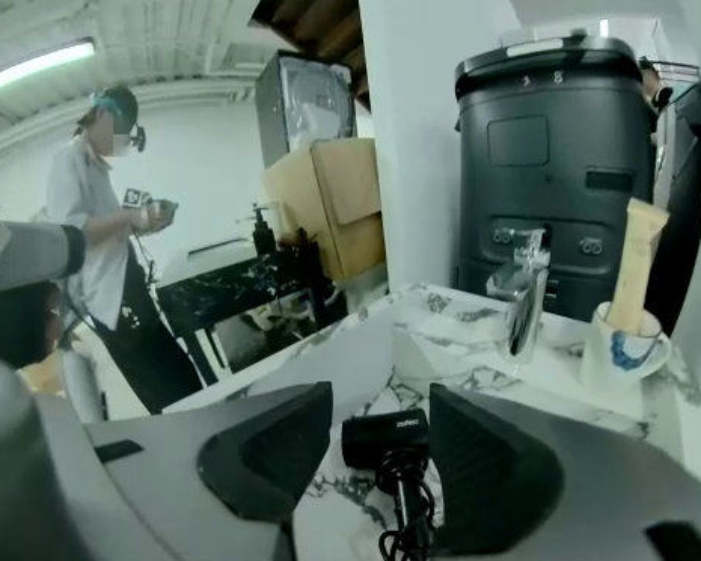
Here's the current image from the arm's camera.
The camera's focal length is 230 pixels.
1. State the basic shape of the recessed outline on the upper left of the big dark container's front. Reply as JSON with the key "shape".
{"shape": "rounded rectangle"}
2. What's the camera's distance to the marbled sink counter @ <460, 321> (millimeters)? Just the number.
362
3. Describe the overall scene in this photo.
A gripper with two dark-padded jaws reaches over a white, grey-veined marble-look sink, where a black hair dryer with its cord bundled up lies between the jaws. A chrome faucet and a mug stand along the sink's edge, with a large dark plastic container behind them. On the left, a person wearing a headset and a light shirt stands holding a device, near a black table and a cardboard box.
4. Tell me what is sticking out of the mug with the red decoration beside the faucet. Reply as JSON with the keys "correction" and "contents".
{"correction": "the decoration on the mug is blue, not red", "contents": "a long, flat, tan object"}
